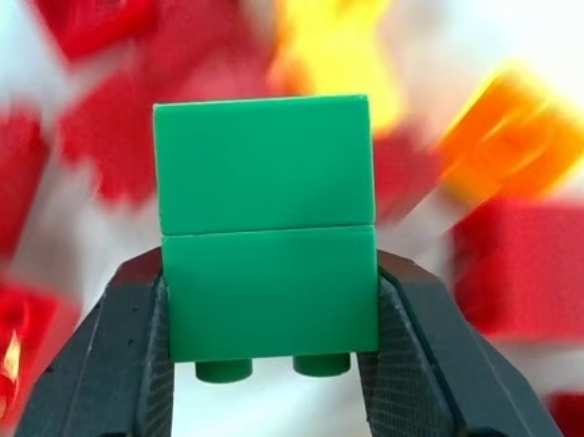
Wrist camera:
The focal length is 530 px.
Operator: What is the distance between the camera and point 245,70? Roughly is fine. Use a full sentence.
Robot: The range from the camera to point 245,70 is 0.14m.
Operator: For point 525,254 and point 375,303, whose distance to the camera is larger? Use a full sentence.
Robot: Of point 525,254 and point 375,303, the camera is farther from point 525,254.
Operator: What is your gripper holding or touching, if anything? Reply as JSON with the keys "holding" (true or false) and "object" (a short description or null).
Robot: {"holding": true, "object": "two green toy building blocks stacked together"}
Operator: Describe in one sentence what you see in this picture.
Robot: Dark gripper fingers hold a pair of stacked green toy blocks above a white surface scattered with blurry red, orange and yellow pieces.
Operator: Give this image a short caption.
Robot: Gripper holding stacked green toy blocks
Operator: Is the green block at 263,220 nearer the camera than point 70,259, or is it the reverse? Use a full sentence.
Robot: Checking the green block at 263,220 against point 70,259, the one with less depth is the green block at 263,220.
